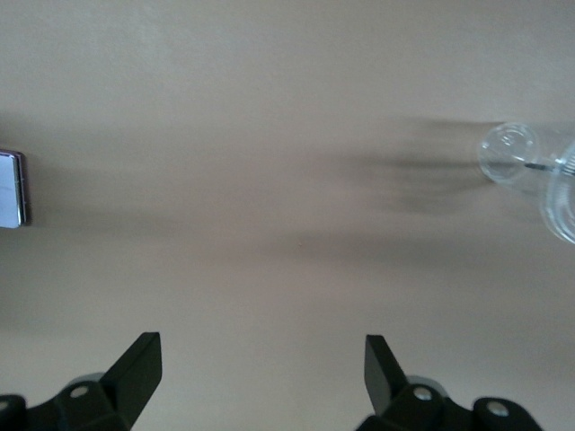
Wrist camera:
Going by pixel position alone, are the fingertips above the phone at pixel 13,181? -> no
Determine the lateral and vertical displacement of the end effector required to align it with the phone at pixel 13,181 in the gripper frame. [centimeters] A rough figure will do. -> left: 29 / up: 7
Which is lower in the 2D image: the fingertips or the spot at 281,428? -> the spot at 281,428
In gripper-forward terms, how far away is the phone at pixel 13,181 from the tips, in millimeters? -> 221
